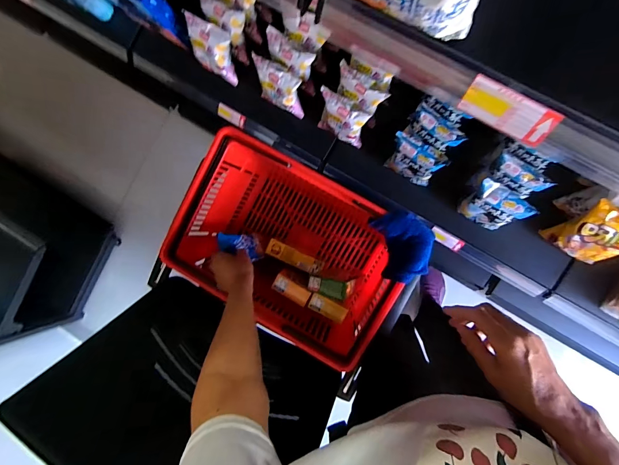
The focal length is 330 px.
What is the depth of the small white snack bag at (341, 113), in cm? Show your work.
Opposite edges: (320, 88), (370, 117)
Physical size ≈ 15.0 cm
Size in the image = √((370 − 320)² + (117 − 88)²) = 58 px
Depth = focal length × physical size ÷ size in the image = 330 × 15.0 ÷ 58 = 85.3 cm
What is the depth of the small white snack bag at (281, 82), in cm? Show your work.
Opposite edges: (252, 53), (301, 118)
Physical size ≈ 21.9 cm
Size in the image = √((301 − 252)² + (118 − 53)²) = 81 px
Depth = focal length × physical size ÷ size in the image = 330 × 21.9 ÷ 81 = 89.2 cm
